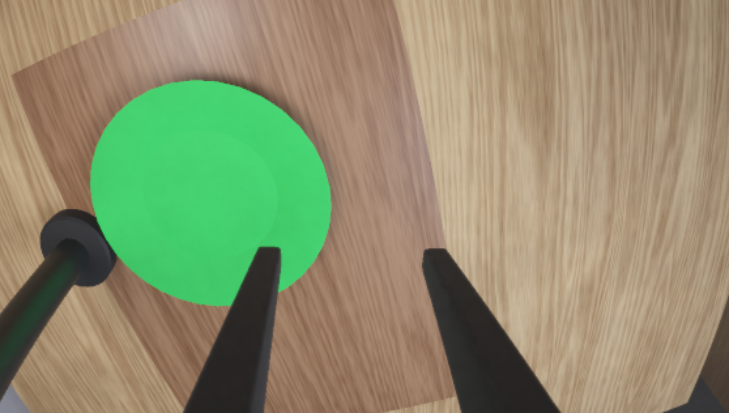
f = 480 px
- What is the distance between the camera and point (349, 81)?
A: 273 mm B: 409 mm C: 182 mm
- B
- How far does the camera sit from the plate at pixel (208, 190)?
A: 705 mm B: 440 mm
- B
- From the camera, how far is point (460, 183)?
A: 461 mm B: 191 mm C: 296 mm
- A
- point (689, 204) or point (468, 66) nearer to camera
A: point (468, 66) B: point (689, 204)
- A
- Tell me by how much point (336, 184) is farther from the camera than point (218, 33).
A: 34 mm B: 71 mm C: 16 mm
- B
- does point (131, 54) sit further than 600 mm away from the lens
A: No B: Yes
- A
